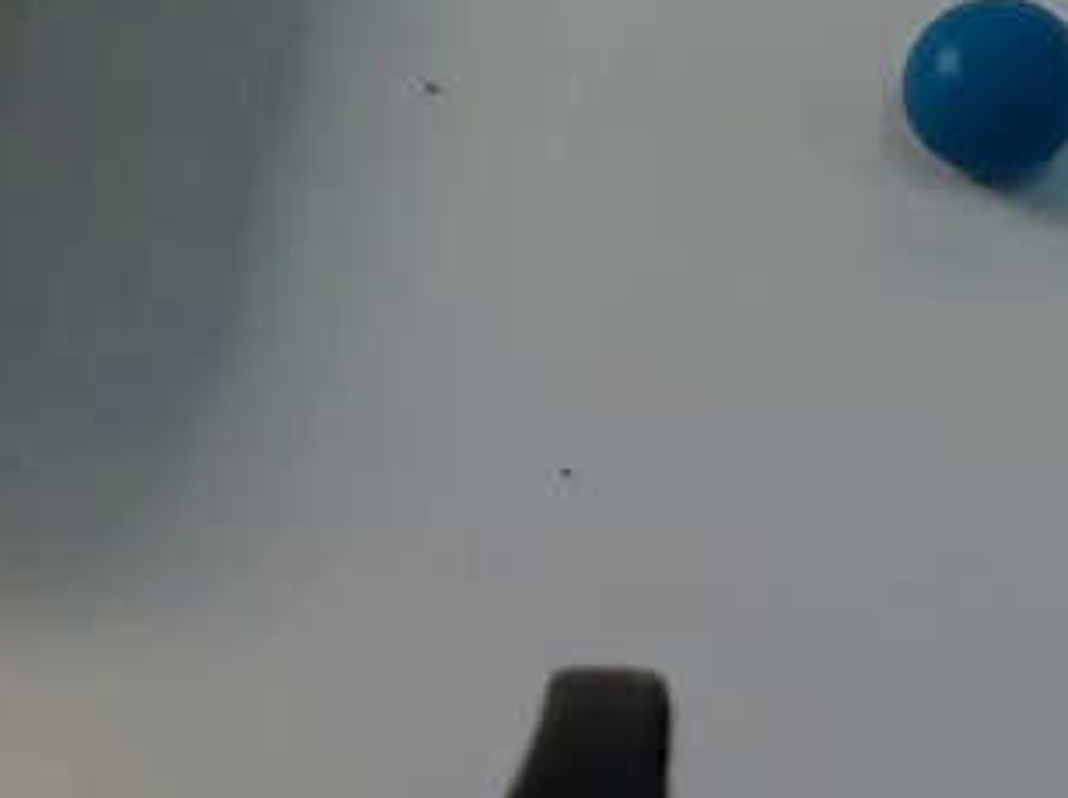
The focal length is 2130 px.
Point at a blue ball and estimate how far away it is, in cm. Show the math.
Pixel: (999, 68)
Endpoints: (931, 150), (1060, 21)
Apparent size = sqrt((1060 - 931)**2 + (150 - 21)**2) = 182 px
Actual size ~ 4.2 cm
Depth = focal length * actual size / apparent size = 2130 * 4.2 / 182 = 49.2 cm
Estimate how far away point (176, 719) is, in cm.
41.8
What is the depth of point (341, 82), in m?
0.53
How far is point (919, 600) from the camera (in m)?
0.44
